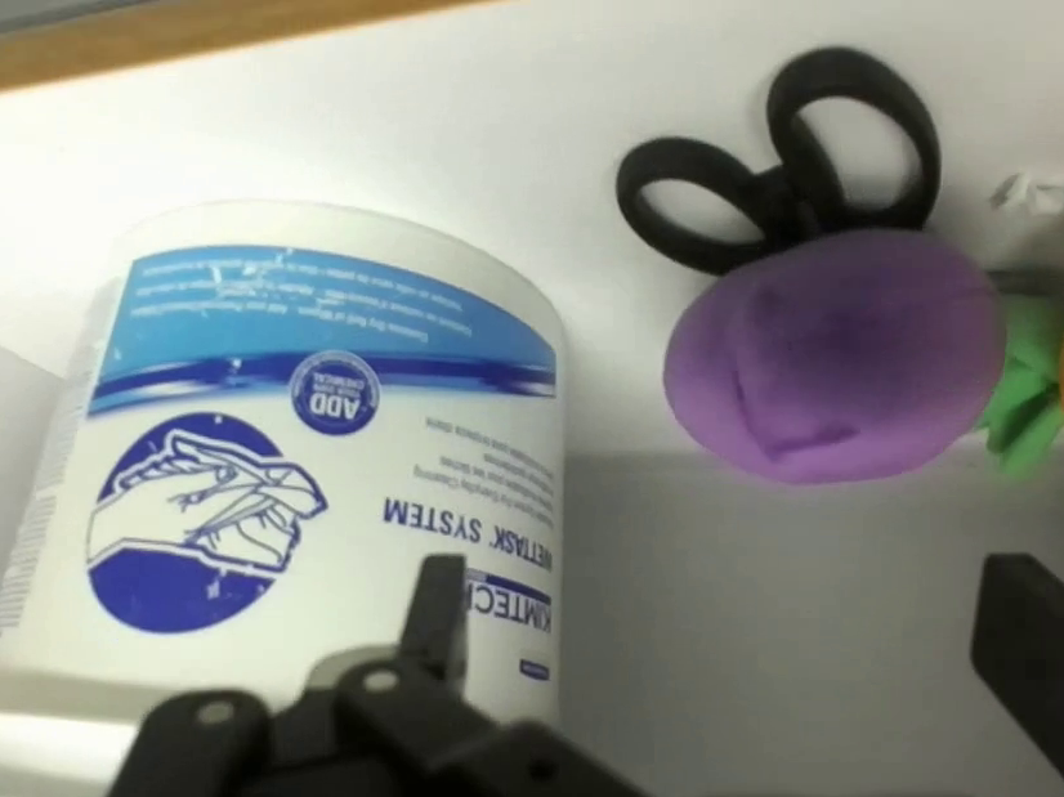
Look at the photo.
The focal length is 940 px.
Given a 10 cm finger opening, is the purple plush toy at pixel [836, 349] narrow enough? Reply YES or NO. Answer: YES
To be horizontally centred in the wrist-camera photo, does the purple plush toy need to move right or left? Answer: left
